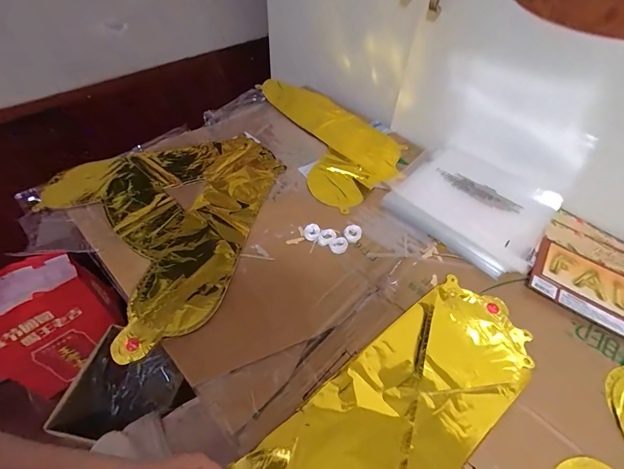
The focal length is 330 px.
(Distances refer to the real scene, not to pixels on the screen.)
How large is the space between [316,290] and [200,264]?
16.5 cm

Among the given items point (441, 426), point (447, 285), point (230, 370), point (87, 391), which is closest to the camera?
point (441, 426)

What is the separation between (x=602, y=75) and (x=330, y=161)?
41.5 cm

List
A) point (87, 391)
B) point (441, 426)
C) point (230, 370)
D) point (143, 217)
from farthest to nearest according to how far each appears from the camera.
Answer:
point (87, 391) > point (143, 217) > point (230, 370) > point (441, 426)

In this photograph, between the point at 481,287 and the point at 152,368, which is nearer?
the point at 481,287

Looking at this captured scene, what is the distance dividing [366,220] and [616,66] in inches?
15.57

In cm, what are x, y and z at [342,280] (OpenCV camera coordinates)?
(4.2, 6.3, 45.7)

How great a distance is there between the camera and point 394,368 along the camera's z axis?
381 millimetres

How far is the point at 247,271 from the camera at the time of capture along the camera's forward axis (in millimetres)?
460

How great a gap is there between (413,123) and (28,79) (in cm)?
71.0

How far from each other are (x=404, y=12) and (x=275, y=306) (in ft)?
1.952

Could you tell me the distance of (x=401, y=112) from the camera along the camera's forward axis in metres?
0.690

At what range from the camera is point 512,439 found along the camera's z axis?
34.7 cm

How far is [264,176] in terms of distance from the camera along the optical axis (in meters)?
0.580

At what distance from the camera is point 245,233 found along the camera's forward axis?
0.501 m

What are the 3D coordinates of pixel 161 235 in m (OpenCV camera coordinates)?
(-0.220, 0.002, 0.486)

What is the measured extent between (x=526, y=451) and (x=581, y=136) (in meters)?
0.464

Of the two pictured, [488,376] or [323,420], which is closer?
[323,420]

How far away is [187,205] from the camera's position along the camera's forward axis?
0.526m

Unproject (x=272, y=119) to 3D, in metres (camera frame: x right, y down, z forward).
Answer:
(-0.088, -0.254, 0.730)

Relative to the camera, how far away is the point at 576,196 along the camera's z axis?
1.833ft

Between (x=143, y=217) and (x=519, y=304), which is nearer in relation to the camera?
(x=519, y=304)

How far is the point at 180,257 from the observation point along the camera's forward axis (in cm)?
47.0
